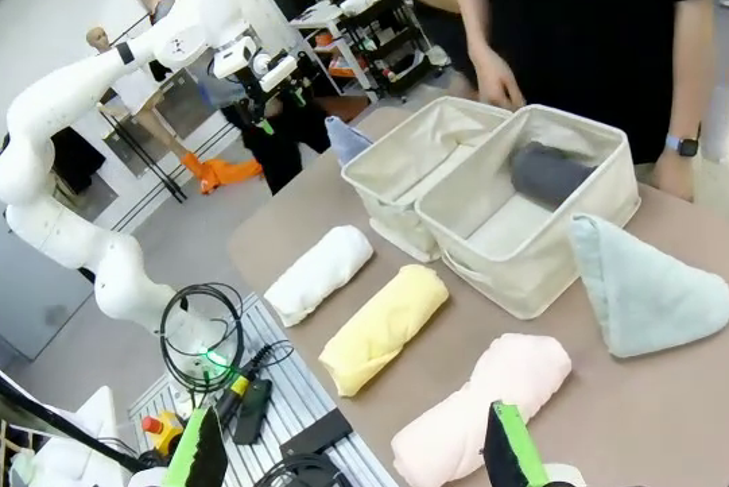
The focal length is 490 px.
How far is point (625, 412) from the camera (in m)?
0.51
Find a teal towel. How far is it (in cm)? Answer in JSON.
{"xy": [656, 302], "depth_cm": 48.0}
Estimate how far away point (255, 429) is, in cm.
97.6
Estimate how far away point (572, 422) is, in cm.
53.5
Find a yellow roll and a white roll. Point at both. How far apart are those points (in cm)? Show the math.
Yellow roll: at (395, 314), depth ≈ 71.2 cm
White roll: at (329, 265), depth ≈ 87.2 cm
Gap across the image ≈ 13.0 cm
Depth gap = 87.2 - 71.2 = 16.0 cm
Total distance = sqrt(gap across the image^2 + depth gap^2) = sqrt(13.0^2 + 16.0^2) = 20.6 cm
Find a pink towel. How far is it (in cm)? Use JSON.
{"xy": [522, 370], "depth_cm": 54.5}
